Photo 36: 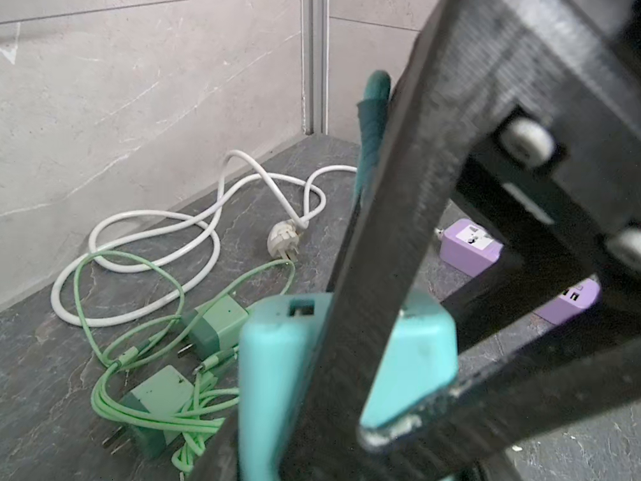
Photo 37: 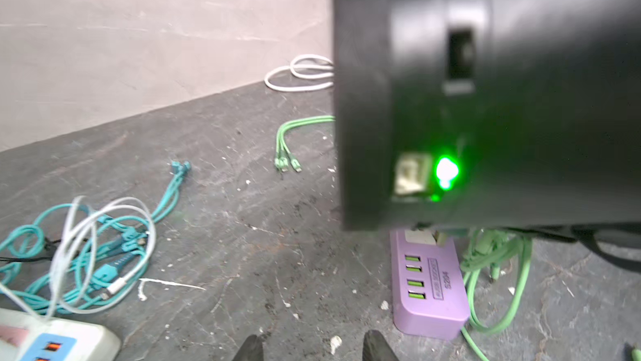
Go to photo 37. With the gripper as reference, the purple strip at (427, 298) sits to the right.
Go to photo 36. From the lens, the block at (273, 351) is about 75mm away.
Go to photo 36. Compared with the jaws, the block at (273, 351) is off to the left.
